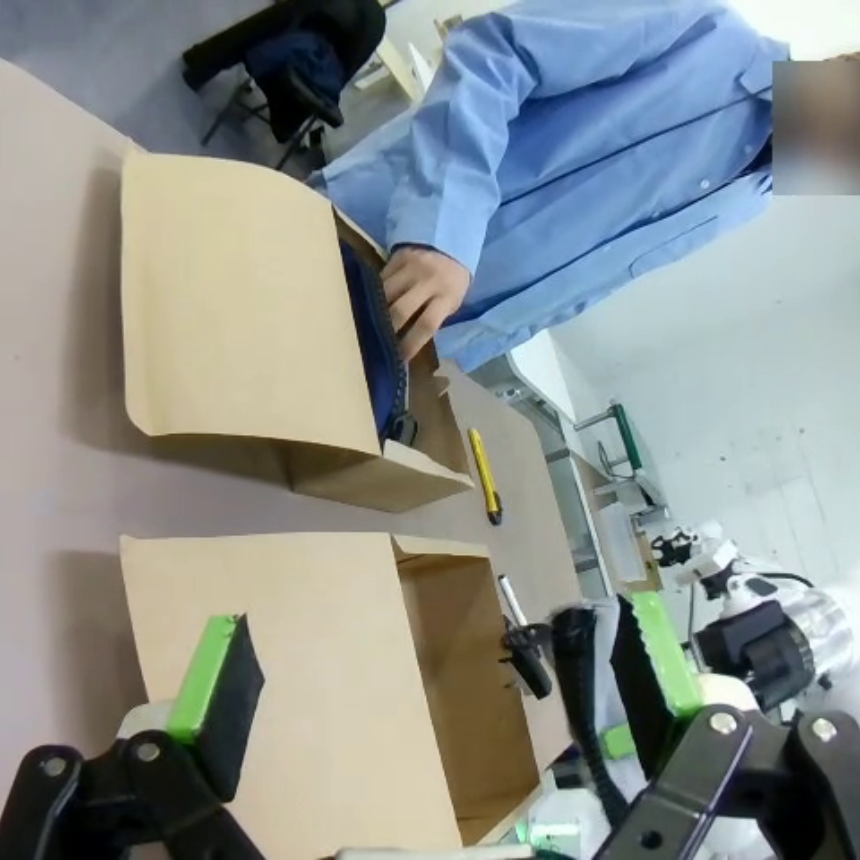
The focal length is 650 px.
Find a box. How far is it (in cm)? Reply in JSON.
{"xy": [240, 348], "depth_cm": 39.4}
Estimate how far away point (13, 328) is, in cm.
30.4
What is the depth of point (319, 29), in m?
1.89
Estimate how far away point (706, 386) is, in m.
3.37
